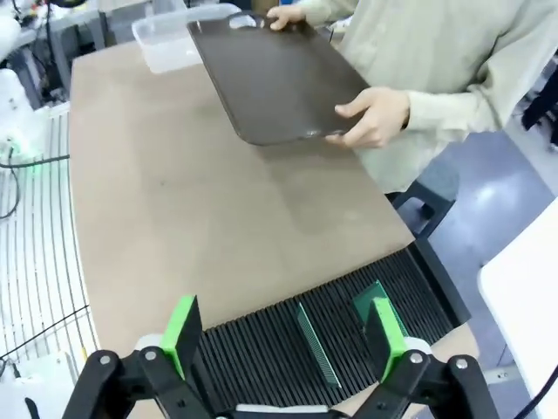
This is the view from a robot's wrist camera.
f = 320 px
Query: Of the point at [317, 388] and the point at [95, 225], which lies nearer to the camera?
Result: The point at [317, 388]
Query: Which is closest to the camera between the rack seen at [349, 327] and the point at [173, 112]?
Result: The rack seen at [349, 327]
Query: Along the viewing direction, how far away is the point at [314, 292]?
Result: About 18.9 in
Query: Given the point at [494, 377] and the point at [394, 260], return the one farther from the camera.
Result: The point at [494, 377]
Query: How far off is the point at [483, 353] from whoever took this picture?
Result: About 53.5 in
